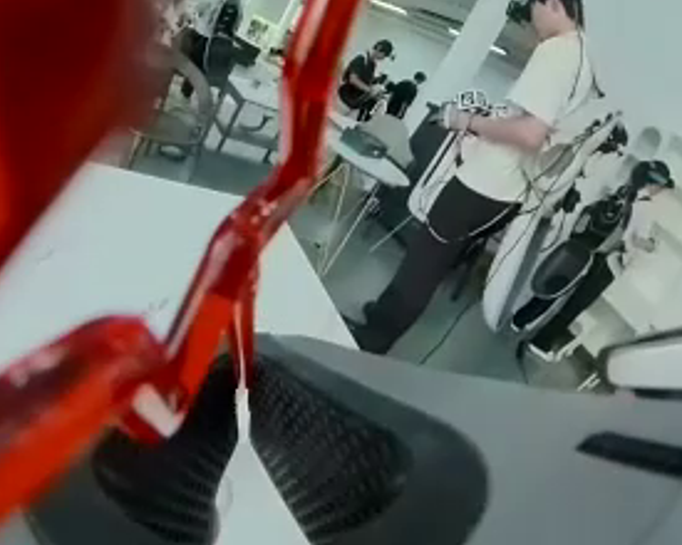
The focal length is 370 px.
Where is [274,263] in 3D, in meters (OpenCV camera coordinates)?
(-0.097, -0.011, 0.556)

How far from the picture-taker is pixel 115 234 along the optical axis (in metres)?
0.393

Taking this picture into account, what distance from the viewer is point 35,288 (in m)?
0.282

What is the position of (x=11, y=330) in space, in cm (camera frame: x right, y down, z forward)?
(-26.4, 6.9, 24.5)

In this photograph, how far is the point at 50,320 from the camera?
0.277m

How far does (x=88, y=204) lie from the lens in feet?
1.280

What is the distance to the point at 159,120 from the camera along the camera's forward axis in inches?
59.88

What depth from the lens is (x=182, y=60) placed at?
4.885 feet

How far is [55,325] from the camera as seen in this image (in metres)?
0.278

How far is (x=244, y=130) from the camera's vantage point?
259.2 centimetres

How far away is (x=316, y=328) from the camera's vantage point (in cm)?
50.7
